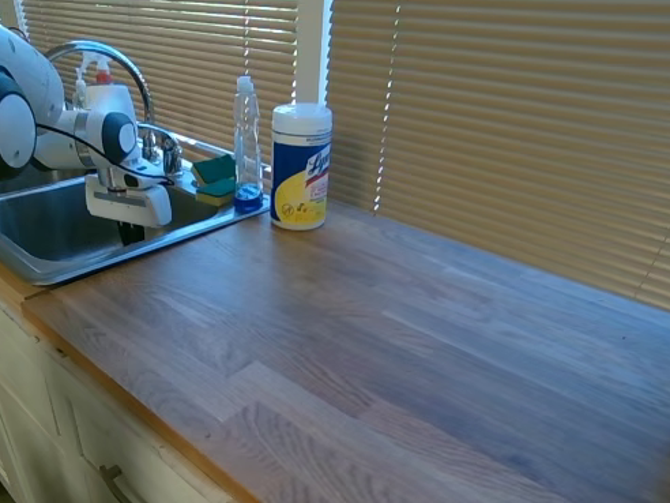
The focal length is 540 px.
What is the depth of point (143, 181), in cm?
95.7
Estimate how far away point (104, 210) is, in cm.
106.9
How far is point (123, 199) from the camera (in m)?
1.027
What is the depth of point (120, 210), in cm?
104.1
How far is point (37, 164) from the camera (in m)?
0.895
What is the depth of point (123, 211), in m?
1.038
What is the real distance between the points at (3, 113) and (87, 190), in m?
0.593
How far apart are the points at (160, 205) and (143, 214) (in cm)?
4.4
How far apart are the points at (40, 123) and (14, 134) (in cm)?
17.8
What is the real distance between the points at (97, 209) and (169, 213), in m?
0.172
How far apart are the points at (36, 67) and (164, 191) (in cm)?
39.0
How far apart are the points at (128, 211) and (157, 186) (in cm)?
8.3
